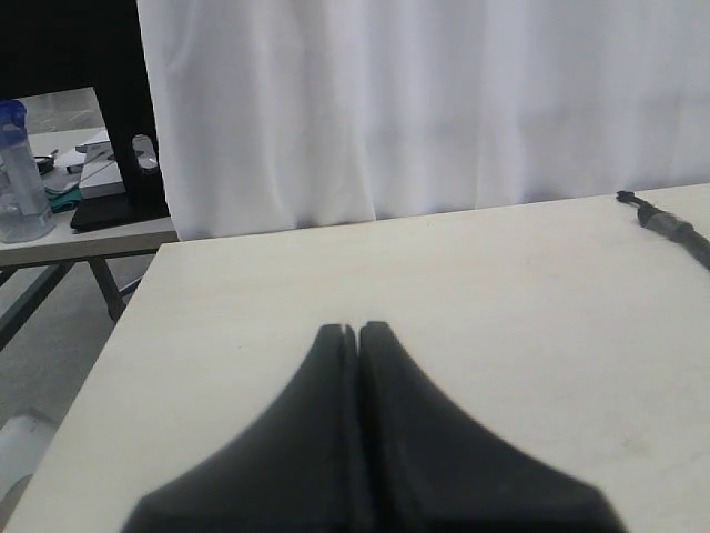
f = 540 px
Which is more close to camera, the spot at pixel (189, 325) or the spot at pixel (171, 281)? spot at pixel (189, 325)
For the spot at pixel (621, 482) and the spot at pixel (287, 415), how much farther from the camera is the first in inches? 9.8
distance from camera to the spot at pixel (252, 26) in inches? 22.9
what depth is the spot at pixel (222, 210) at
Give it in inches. 26.9
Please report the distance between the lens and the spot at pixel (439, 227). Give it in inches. 26.3
